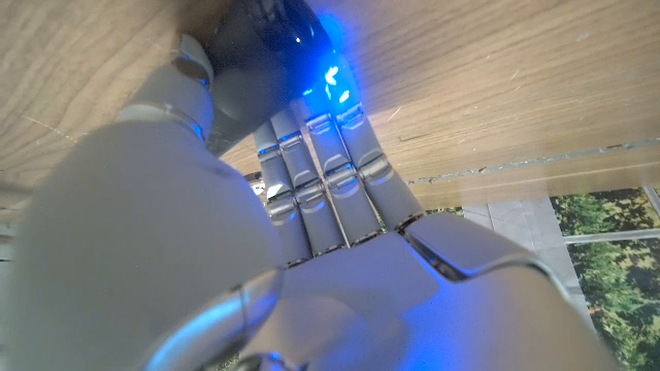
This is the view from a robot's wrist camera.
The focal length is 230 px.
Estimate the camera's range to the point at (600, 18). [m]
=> Approximately 0.102 meters.
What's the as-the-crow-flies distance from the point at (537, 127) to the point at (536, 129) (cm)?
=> Approximately 0.4 centimeters.
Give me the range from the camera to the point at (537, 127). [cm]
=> Approximately 18.5 centimeters.
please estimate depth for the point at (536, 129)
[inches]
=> Approximately 7.4 inches.
